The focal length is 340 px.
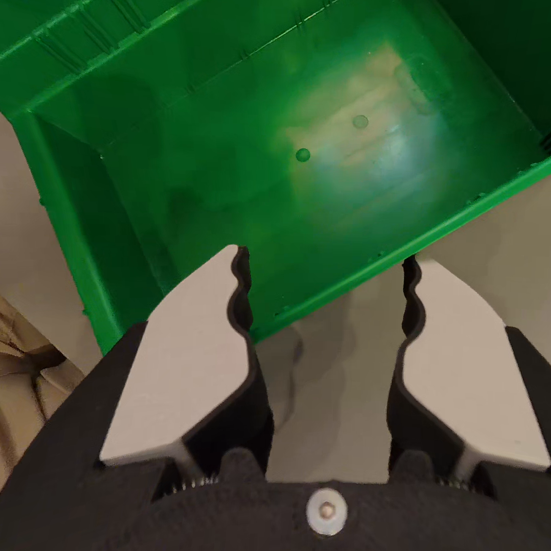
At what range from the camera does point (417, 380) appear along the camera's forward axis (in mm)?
70

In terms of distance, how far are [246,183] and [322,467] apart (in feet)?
0.616

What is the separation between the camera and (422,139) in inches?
8.11

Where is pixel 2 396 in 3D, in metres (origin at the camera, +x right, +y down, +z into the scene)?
(-0.227, 0.104, 0.331)

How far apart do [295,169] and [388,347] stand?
131 millimetres

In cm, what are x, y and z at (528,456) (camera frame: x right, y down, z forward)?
(4.5, 3.2, 5.4)

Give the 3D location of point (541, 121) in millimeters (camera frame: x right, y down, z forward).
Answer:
(158, -91, 179)

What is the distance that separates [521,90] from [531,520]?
229mm

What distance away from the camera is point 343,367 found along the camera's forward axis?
20.6 centimetres

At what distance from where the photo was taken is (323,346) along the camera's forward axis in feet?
0.694

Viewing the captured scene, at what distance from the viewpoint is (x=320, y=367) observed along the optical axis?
0.210 metres

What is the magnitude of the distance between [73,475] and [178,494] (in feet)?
0.068

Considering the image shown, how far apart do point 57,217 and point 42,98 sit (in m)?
0.079

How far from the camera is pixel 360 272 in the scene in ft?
0.386

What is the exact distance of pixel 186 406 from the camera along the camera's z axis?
2.80 inches

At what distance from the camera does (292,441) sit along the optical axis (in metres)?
0.209

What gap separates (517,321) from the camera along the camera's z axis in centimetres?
17.8

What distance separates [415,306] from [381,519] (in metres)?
0.058
